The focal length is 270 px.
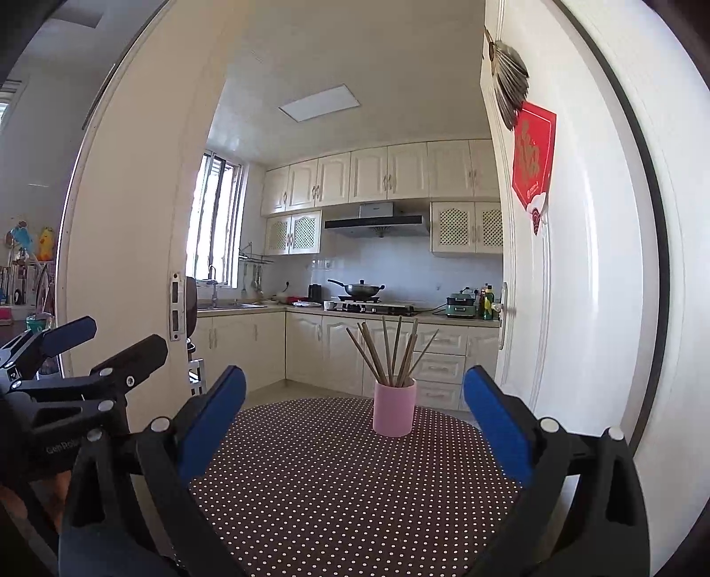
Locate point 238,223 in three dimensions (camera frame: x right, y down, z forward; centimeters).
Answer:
(-115.0, -67.4, 256.9)

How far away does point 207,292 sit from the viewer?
2225mm

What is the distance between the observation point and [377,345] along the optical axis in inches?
81.79

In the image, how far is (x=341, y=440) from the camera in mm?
450

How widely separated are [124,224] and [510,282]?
3.479 ft

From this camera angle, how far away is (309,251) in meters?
2.663

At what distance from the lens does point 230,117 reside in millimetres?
1740

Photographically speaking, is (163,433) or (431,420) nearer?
(163,433)

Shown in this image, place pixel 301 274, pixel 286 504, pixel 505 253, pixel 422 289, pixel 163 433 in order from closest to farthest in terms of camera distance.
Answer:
pixel 163 433
pixel 286 504
pixel 505 253
pixel 422 289
pixel 301 274

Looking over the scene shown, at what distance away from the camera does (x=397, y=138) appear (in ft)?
6.988

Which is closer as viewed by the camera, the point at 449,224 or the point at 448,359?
the point at 448,359

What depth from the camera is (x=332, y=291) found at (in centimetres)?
280.8

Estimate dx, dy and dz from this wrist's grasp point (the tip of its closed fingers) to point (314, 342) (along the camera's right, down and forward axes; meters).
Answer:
(-0.319, 0.416, 2.196)

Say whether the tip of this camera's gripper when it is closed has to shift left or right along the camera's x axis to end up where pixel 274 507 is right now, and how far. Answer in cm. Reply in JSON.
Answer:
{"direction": "left", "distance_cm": 9.9}

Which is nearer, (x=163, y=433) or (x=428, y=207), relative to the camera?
(x=163, y=433)

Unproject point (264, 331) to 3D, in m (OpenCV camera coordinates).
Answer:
(-0.727, 0.346, 2.198)

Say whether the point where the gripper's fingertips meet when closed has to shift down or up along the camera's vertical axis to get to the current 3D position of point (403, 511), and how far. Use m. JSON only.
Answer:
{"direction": "down", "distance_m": 0.246}

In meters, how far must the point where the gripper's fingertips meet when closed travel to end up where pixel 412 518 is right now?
0.281

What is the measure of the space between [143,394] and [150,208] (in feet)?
1.157

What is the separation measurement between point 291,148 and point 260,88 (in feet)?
3.080

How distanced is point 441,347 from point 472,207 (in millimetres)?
1155

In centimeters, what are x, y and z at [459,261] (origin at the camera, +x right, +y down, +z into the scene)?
(95.2, -24.8, 228.3)

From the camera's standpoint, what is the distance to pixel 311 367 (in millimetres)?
2342

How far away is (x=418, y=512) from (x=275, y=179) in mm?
3040

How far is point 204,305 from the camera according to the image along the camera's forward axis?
7.028ft

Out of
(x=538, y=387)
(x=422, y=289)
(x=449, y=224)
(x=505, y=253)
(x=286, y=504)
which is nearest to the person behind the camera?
(x=286, y=504)

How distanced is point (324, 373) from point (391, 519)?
2.110m
